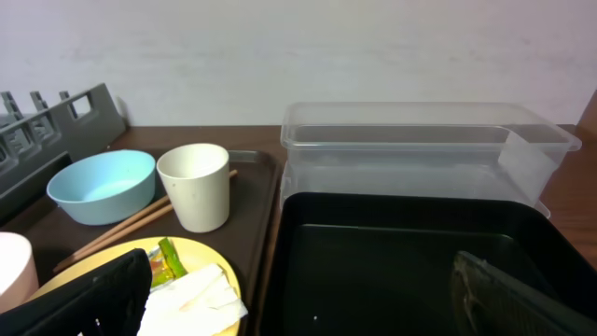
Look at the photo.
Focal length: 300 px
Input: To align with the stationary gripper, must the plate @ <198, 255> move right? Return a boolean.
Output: True
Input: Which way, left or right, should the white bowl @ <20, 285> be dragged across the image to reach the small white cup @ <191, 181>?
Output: Right.
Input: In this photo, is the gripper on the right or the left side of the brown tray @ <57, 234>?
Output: Right.
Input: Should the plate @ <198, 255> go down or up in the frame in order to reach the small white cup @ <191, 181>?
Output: Up.
